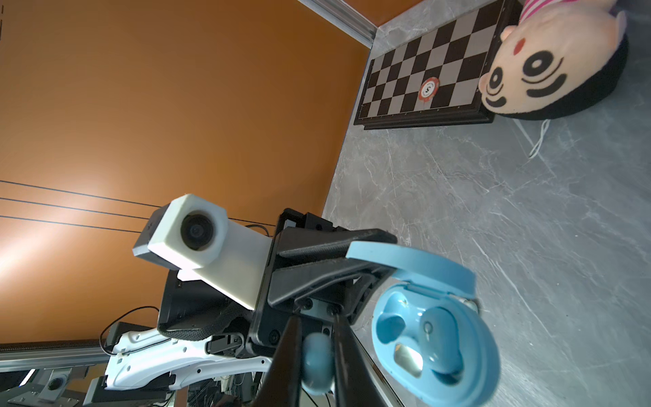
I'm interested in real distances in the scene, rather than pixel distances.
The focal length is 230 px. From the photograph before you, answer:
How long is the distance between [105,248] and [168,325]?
57.8cm

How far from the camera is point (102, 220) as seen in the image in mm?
565

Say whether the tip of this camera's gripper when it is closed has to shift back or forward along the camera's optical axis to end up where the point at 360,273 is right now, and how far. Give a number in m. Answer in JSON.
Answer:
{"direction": "forward", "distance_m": 0.022}

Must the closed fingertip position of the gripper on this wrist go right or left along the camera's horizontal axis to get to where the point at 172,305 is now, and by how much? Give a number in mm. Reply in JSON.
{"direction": "left", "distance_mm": 117}

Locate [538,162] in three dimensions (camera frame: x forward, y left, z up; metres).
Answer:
(0.282, -0.273, 0.040)

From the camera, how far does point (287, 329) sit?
8.4cm

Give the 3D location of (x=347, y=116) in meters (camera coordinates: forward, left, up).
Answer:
(0.744, -0.094, 0.246)

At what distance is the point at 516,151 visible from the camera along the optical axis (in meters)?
0.30

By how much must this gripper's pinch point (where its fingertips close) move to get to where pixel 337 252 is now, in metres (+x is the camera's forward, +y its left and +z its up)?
(0.034, -0.012, 0.021)

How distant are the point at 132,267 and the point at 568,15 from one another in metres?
0.90

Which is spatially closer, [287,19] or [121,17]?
[121,17]

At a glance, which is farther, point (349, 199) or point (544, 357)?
point (349, 199)

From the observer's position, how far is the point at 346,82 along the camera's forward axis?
721 millimetres

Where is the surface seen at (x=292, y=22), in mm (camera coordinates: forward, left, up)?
(627, 69, 448)

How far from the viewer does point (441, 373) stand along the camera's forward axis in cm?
8.8

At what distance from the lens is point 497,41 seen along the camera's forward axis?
31.5 cm

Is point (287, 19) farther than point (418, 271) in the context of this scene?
Yes

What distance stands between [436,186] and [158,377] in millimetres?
520

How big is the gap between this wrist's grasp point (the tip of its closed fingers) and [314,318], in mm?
65

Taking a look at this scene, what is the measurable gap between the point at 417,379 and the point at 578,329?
0.27m

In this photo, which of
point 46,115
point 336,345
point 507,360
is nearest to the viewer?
point 336,345

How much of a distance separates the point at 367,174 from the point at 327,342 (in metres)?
0.51

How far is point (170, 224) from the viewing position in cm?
12.1

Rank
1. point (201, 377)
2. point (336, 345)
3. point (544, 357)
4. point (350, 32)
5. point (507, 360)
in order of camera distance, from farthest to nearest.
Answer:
point (350, 32) > point (201, 377) > point (507, 360) > point (544, 357) > point (336, 345)

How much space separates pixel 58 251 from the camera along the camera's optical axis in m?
0.55

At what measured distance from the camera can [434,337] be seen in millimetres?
88

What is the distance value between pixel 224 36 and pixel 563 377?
808mm
